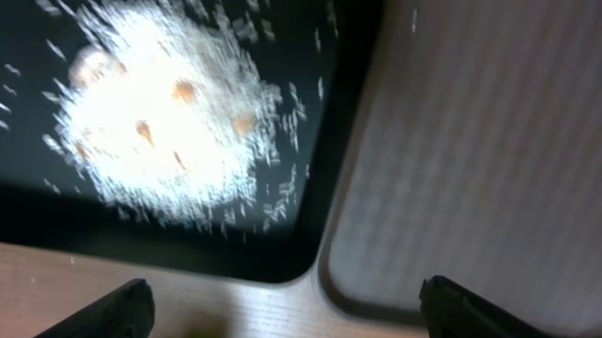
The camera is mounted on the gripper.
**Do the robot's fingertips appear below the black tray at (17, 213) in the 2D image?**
Yes.

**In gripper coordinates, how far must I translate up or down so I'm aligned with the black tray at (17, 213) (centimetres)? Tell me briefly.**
Go 3.7 centimetres down.

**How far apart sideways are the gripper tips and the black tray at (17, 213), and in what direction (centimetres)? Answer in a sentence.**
The lateral offset of the black tray at (17, 213) from the gripper fingertips is 16.9 centimetres left.

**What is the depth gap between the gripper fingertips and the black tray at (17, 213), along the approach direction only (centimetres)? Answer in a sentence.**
The forward distance from the fingertips along the gripper's axis to the black tray at (17, 213) is 10.2 centimetres.

